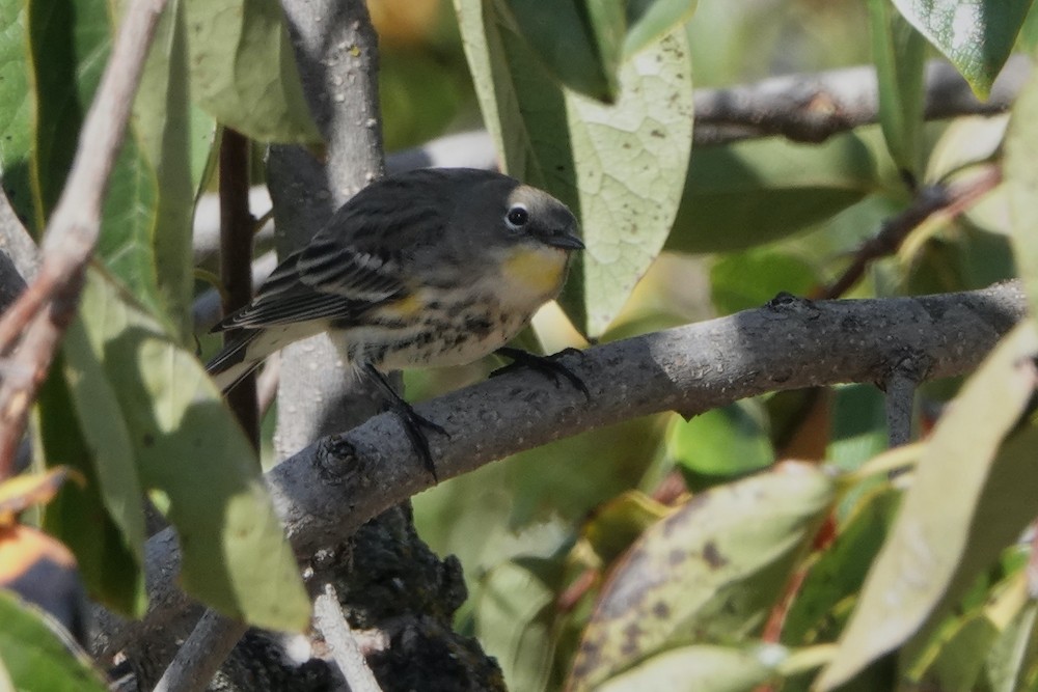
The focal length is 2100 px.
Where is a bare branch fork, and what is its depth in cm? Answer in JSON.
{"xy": [618, 394], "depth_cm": 59.5}
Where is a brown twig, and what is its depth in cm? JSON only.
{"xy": [236, 258], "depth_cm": 68.8}
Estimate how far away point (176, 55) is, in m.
0.47
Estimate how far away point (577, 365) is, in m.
0.60
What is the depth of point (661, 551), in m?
0.44
